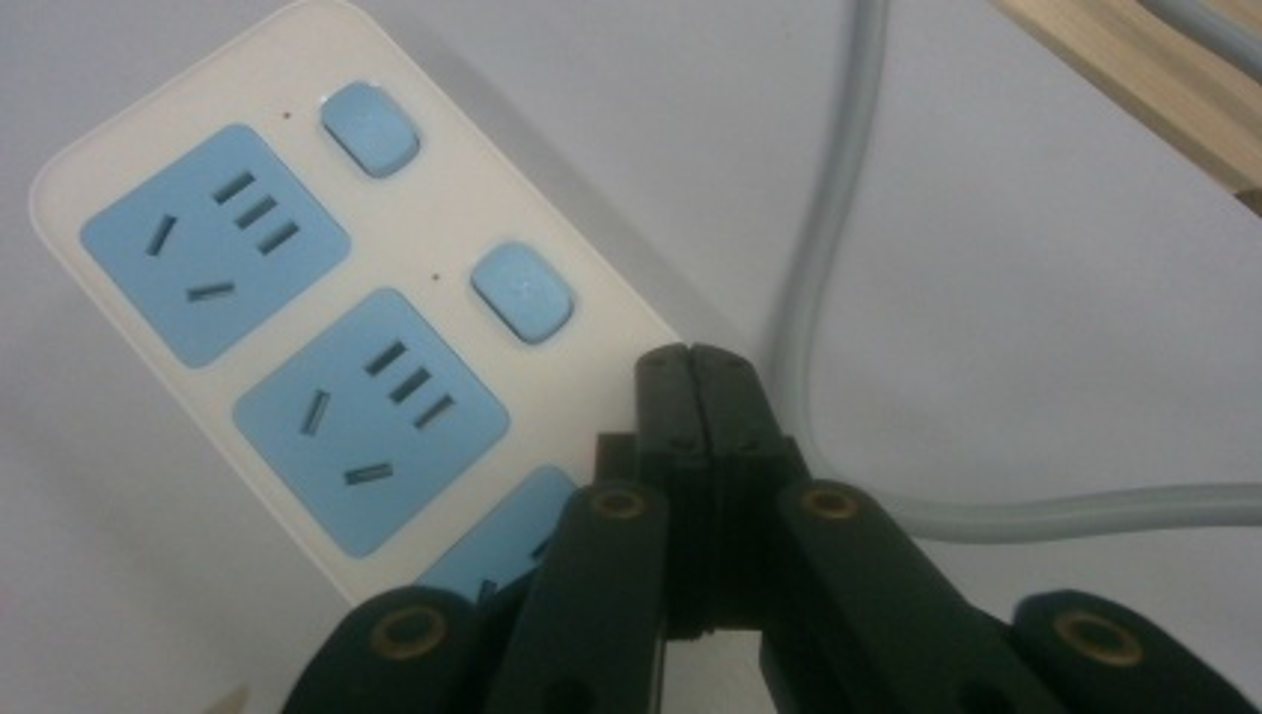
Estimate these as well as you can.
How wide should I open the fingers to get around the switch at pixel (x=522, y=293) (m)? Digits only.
0.013
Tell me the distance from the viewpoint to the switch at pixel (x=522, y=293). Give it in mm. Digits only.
115
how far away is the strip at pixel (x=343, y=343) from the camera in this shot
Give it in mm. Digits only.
111
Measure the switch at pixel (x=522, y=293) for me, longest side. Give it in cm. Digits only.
1.9
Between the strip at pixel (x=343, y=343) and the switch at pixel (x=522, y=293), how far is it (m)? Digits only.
0.032
